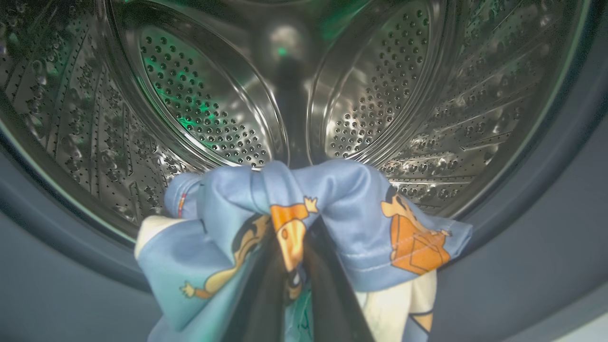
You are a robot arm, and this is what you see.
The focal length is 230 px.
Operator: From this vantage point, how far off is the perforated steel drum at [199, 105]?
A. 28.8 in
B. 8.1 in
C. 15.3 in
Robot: C. 15.3 in
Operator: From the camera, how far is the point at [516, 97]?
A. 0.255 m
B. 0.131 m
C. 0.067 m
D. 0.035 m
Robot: A. 0.255 m
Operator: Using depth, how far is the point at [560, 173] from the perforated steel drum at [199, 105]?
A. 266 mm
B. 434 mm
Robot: B. 434 mm
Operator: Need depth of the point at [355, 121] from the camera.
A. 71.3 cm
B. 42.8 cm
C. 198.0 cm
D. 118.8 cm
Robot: B. 42.8 cm
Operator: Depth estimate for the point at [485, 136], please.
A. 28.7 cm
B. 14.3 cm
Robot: A. 28.7 cm
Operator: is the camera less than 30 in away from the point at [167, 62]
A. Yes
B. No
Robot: A. Yes
